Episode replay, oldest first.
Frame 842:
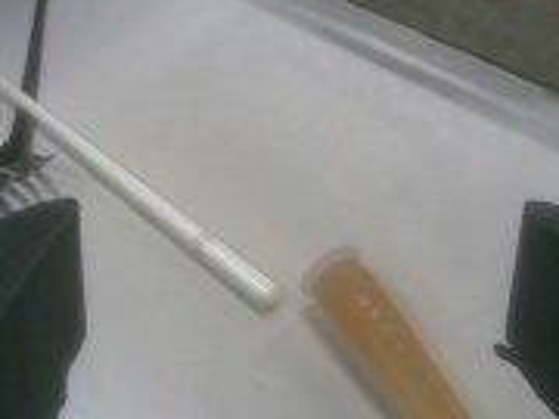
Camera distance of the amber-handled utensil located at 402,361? 0.19 m.
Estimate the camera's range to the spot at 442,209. 0.23 m.
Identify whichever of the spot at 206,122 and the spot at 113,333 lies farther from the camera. The spot at 206,122.
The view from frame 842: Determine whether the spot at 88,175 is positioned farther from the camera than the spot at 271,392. Yes.
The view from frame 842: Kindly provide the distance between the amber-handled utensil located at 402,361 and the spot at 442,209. 0.06 m.
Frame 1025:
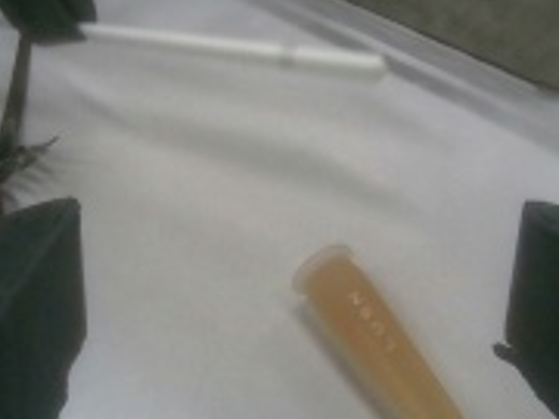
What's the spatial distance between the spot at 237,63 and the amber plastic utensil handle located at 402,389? 0.16 m.
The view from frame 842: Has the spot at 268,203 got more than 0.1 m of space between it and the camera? Yes.
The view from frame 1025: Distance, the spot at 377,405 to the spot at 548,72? 0.14 m.
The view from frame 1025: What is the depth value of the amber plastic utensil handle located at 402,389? 0.18 m.
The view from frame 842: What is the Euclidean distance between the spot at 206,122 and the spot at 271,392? 0.12 m.
